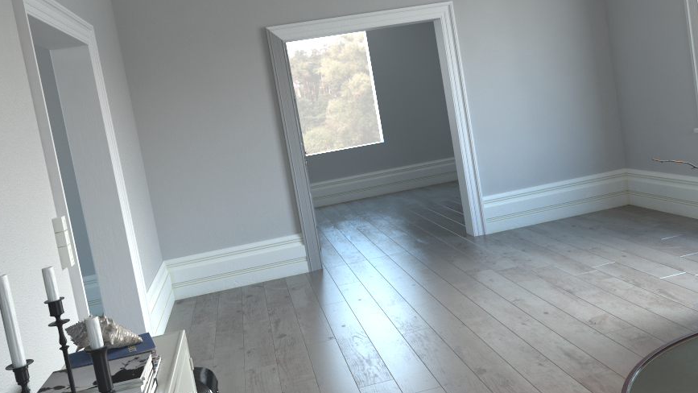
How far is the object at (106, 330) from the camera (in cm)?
209.1
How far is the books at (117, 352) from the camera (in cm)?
210.6
